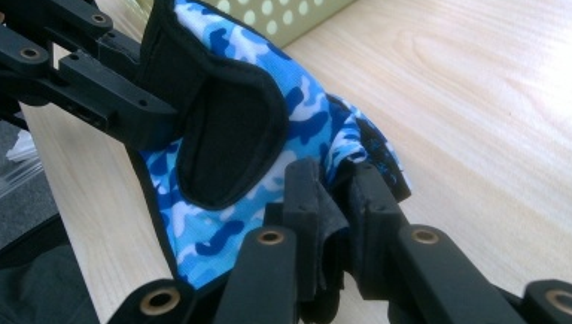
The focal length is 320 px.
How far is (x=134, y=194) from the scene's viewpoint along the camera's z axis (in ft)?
0.658

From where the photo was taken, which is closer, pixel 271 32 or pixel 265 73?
pixel 265 73

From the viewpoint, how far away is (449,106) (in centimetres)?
19.0

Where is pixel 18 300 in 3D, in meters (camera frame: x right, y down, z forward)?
(-0.225, 0.117, 0.279)

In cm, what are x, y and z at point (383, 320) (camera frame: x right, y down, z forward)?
(4.1, 6.7, 13.5)

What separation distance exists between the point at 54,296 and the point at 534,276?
0.334 meters

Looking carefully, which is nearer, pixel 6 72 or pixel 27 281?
pixel 6 72

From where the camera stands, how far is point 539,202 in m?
0.148

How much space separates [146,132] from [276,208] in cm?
5.2

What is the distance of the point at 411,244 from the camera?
0.061m

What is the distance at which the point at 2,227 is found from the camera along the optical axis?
1.043 meters

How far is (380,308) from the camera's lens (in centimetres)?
13.8

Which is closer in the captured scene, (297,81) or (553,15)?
(297,81)

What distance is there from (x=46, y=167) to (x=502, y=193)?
0.930 feet

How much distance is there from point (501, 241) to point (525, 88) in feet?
0.332

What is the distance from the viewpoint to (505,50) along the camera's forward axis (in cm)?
20.7

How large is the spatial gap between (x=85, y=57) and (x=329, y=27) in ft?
0.618

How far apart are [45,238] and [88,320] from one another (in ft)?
0.704

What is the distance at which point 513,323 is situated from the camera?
0.142 ft

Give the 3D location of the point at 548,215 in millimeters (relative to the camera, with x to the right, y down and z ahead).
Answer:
(121, 25, 144)

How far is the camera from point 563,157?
0.158 metres

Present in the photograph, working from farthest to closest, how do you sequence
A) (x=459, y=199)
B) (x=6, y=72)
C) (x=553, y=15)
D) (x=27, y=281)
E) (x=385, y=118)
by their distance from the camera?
1. (x=27, y=281)
2. (x=553, y=15)
3. (x=385, y=118)
4. (x=459, y=199)
5. (x=6, y=72)

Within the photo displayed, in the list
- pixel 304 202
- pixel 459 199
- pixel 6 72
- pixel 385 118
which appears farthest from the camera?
pixel 385 118
